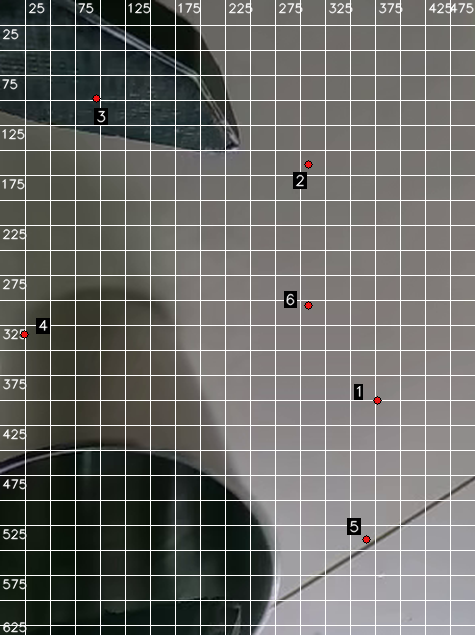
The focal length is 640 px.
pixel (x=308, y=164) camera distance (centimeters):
16.5
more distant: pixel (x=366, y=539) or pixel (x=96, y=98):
pixel (x=366, y=539)
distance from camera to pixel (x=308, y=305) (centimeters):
18.4
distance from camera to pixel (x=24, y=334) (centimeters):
16.6
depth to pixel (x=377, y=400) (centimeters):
20.5
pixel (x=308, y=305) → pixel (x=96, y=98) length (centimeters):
11.4
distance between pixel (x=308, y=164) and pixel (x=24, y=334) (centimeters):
8.5
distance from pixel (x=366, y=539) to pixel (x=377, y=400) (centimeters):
6.1
